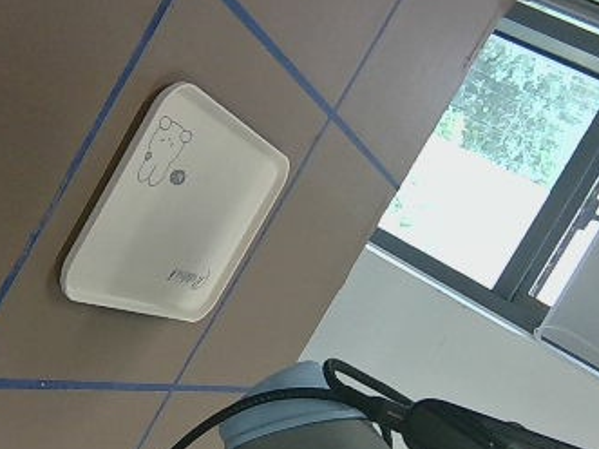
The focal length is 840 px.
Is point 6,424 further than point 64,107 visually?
Yes

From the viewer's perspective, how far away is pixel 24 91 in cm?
59.6

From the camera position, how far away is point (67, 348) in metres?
0.80

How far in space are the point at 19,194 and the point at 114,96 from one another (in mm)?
112

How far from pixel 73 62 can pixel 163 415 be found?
1.860ft

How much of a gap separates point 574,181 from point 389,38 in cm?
168.6

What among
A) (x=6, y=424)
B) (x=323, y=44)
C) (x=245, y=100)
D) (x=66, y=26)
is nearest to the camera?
(x=66, y=26)

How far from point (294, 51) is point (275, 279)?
0.37 m

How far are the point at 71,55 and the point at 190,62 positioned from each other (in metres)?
0.15

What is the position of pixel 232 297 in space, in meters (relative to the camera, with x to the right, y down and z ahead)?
(-0.086, 0.094, 1.066)

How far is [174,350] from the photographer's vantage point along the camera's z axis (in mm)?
999

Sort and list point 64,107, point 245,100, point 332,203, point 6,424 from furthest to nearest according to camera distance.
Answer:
point 332,203 > point 245,100 > point 6,424 > point 64,107

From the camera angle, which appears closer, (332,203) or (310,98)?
(310,98)

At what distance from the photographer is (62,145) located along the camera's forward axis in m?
0.66

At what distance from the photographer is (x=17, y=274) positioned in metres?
0.68

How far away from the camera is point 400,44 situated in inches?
43.88

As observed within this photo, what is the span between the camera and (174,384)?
3.427 feet

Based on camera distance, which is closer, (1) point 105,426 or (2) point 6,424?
(2) point 6,424

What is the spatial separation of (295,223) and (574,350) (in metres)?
1.50

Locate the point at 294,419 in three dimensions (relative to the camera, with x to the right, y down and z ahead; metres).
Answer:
(-0.003, 0.114, 0.485)

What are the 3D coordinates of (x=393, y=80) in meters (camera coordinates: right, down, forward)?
(0.126, -0.193, 1.153)

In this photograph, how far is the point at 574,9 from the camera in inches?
53.13

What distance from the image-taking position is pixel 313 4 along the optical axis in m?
0.88
